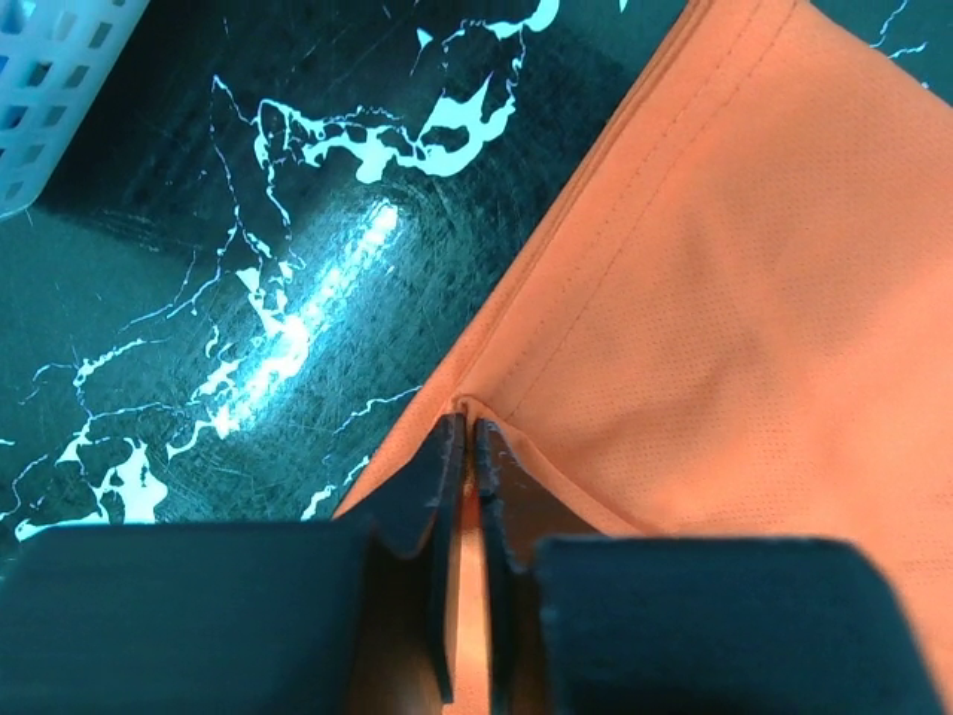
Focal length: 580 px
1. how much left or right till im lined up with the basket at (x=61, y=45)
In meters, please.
Roughly 0.083m left for the basket.
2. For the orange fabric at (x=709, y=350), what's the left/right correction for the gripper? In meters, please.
Roughly 0.061m right for the orange fabric.
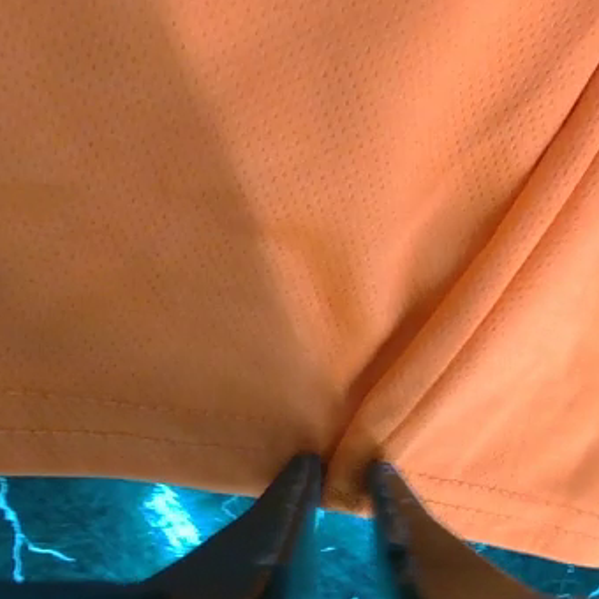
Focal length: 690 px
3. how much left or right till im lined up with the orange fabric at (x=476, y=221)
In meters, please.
Roughly 0.027m right for the orange fabric.
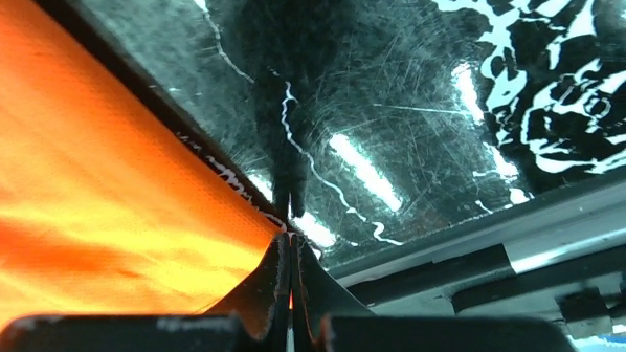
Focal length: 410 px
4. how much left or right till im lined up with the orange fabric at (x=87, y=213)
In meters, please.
Roughly 0.068m left for the orange fabric.
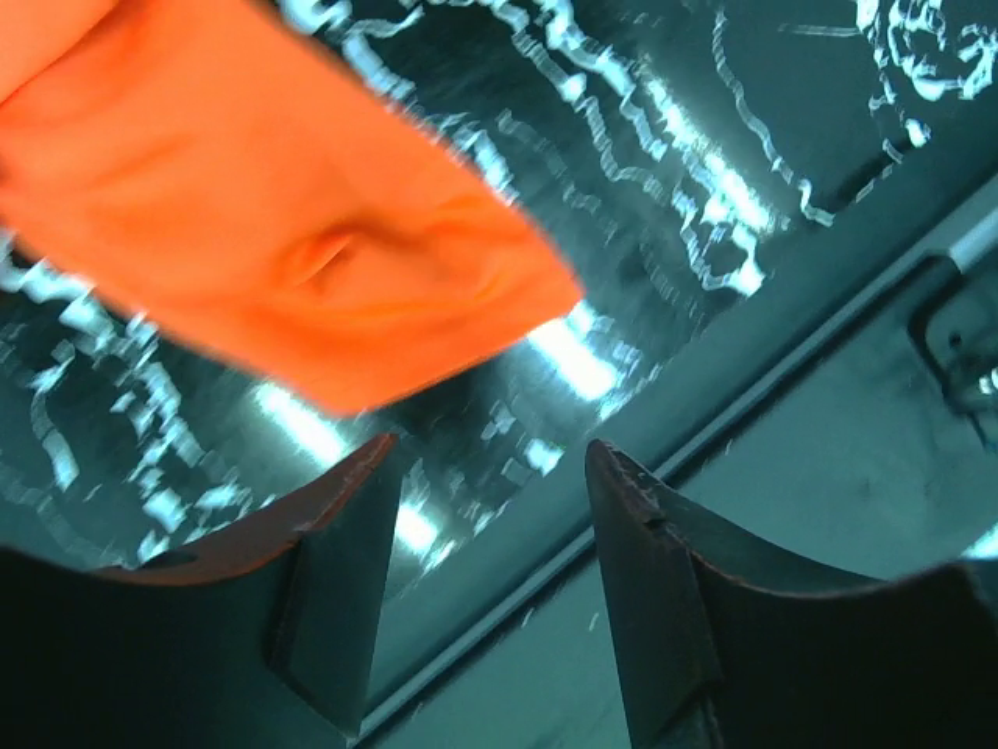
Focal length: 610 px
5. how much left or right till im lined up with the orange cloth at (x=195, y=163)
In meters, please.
Roughly 0.095m left for the orange cloth.
